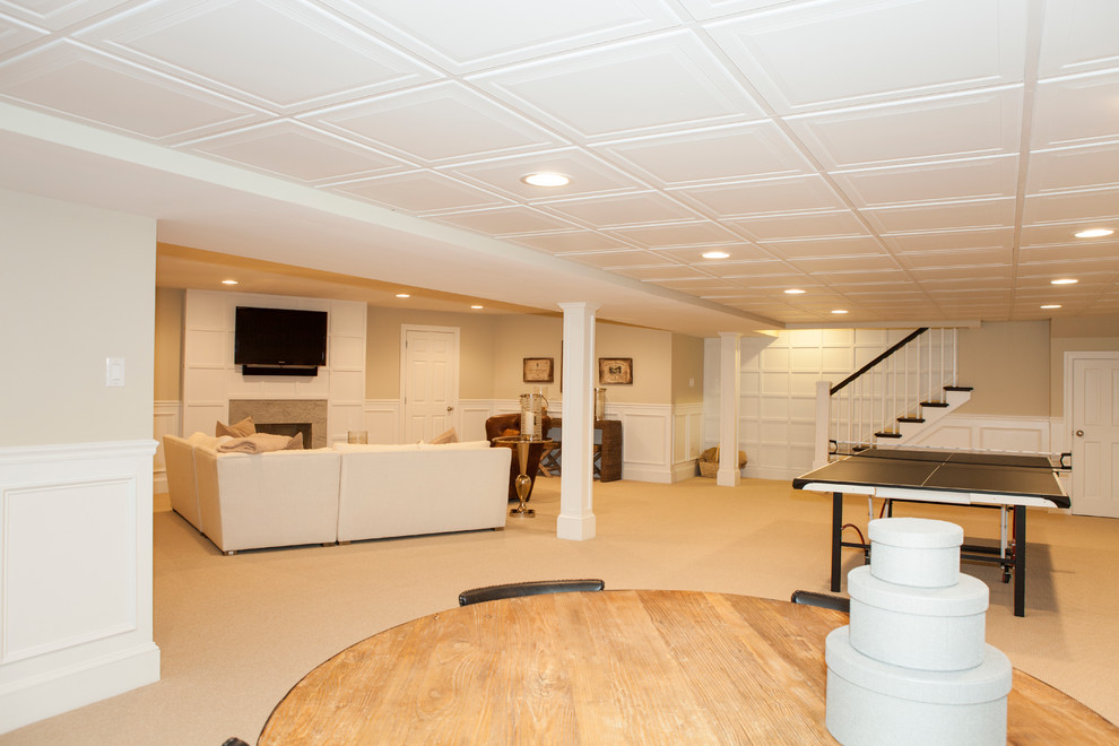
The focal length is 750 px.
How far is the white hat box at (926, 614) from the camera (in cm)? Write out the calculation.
Edges: (849, 618), (985, 618)
Real size ≈ 19.5 cm
Size in pixels = 985 − 849 = 136 px
Depth = focal length × real size / size in pixels = 750 × 19.5 / 136 = 107.5 cm
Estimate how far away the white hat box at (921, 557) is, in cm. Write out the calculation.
Edges: (870, 552), (960, 552)
Real size ≈ 13.4 cm
Size in pixels = 960 − 870 = 90 px
Depth = focal length × real size / size in pixels = 750 × 13.4 / 90 = 111.7 cm
